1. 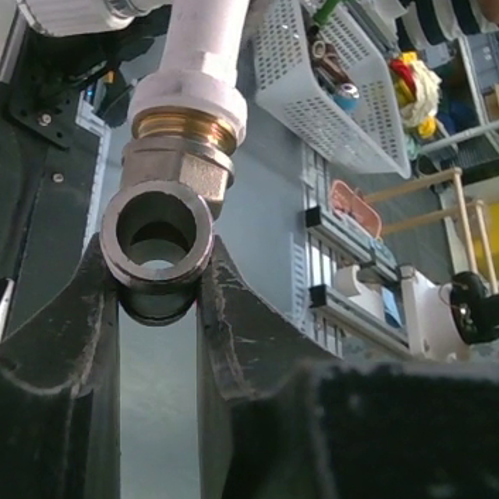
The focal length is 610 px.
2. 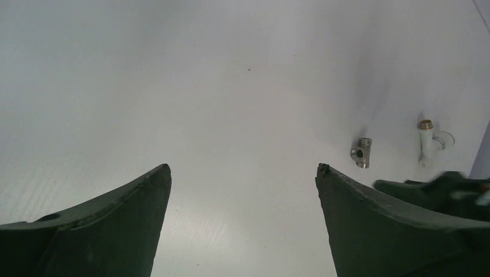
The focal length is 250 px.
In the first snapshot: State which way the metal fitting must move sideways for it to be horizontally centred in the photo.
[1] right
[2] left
[1] right
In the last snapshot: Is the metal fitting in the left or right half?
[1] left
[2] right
[2] right
